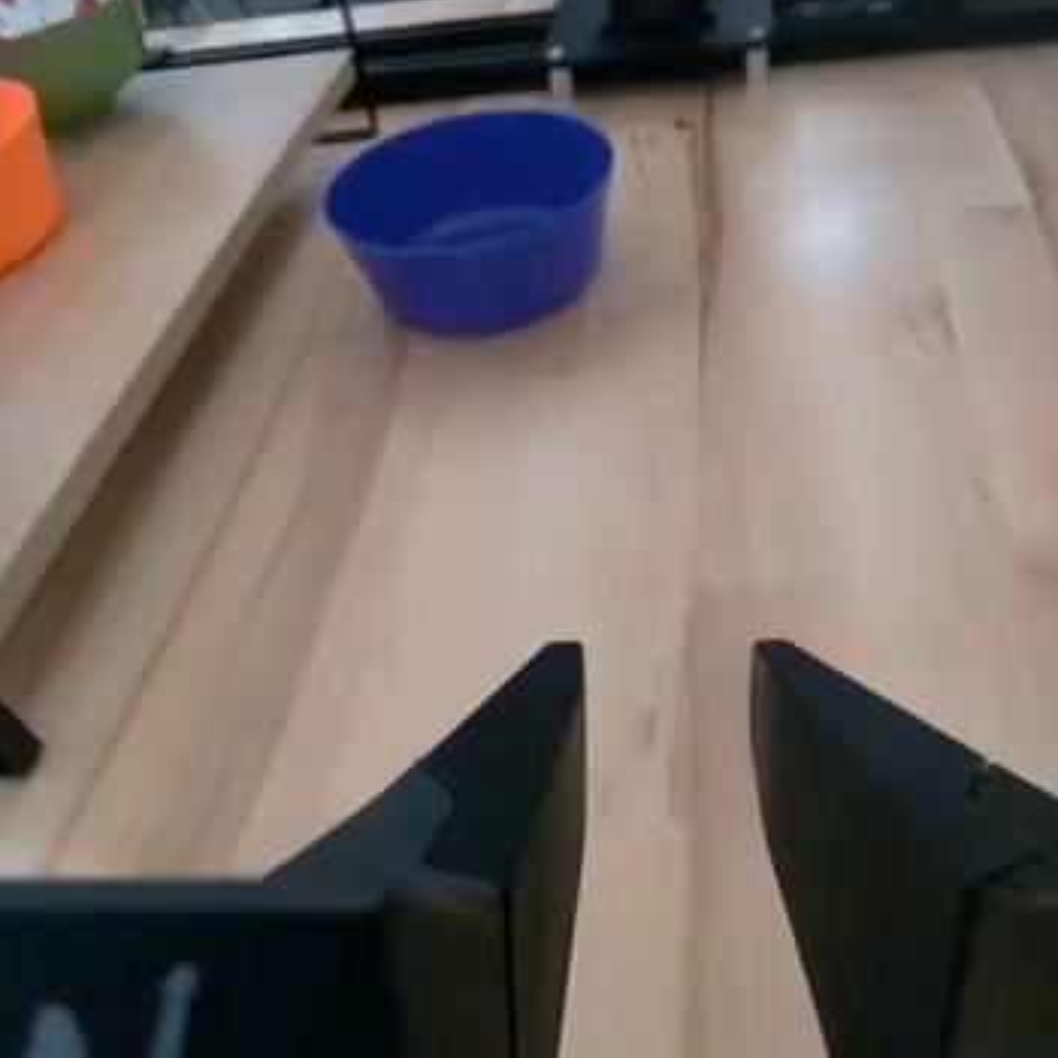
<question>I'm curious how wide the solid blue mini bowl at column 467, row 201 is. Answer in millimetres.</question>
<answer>109 millimetres</answer>
